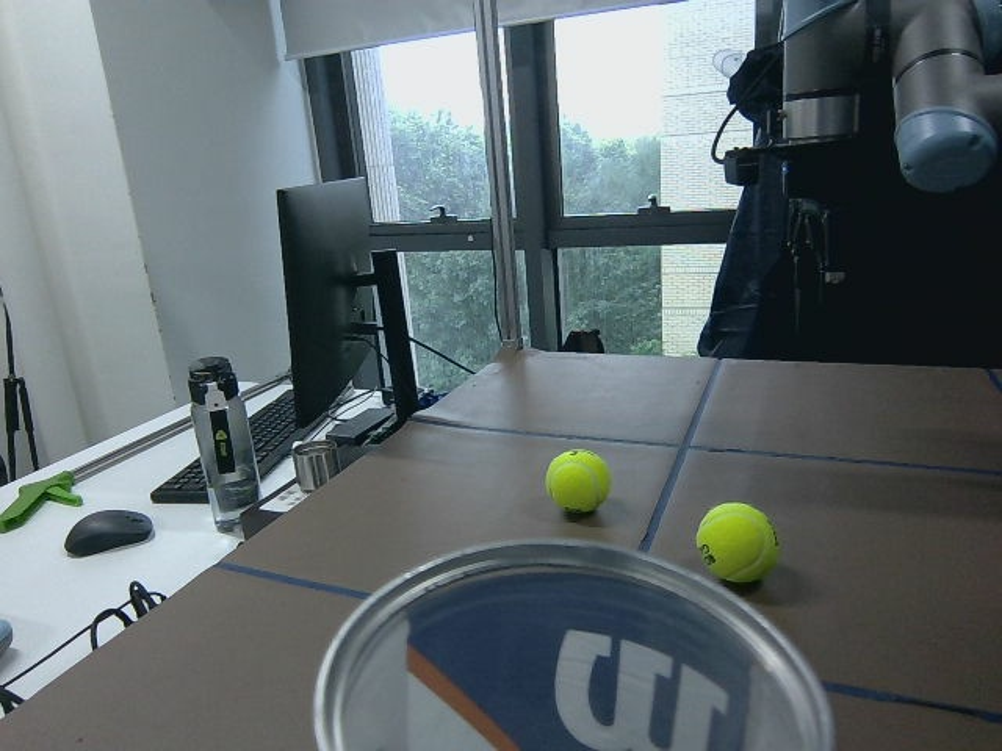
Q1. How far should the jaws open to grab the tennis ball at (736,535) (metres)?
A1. 0.068 m

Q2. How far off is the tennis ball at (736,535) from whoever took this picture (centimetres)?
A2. 61.4 cm

